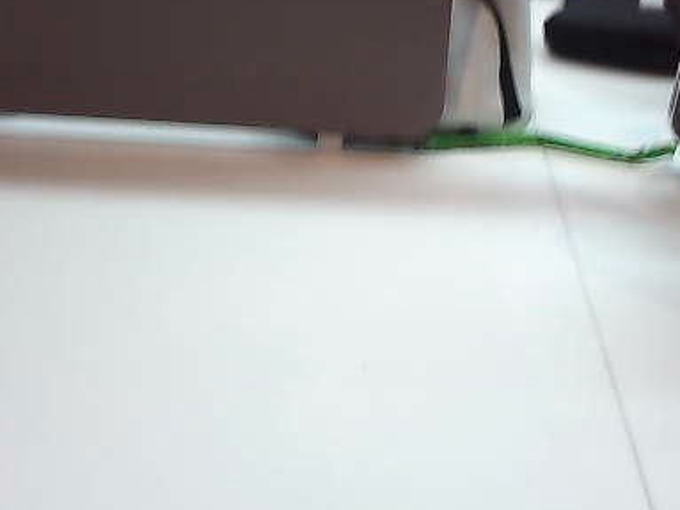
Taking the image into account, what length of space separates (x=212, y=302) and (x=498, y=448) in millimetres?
212

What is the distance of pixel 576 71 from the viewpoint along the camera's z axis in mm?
975

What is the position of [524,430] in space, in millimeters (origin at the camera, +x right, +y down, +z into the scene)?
(99, 94, 429)

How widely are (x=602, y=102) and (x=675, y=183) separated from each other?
0.700 feet

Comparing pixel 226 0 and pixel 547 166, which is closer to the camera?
pixel 226 0

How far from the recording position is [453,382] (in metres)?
0.463

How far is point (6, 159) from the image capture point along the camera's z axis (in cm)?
72.0

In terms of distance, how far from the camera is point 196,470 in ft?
1.332

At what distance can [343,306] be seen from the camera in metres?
0.528

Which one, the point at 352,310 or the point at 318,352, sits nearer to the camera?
the point at 318,352

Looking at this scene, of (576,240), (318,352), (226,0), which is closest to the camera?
(318,352)

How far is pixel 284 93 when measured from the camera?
2.336 feet

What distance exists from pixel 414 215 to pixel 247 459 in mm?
286

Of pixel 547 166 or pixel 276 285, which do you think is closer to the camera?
pixel 276 285

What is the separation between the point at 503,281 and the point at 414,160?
8.17 inches

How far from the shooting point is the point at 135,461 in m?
0.412

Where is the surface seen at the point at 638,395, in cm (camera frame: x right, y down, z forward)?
(17.0, 8.0, 45.4)

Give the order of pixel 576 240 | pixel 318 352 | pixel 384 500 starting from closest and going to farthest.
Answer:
pixel 384 500 → pixel 318 352 → pixel 576 240

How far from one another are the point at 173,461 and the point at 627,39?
2.653 feet

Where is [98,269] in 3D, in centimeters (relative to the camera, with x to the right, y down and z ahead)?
(-16.5, 0.9, 56.7)

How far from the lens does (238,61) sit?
70.0 centimetres

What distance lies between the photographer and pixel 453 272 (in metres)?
0.567

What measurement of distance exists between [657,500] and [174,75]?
52.0cm
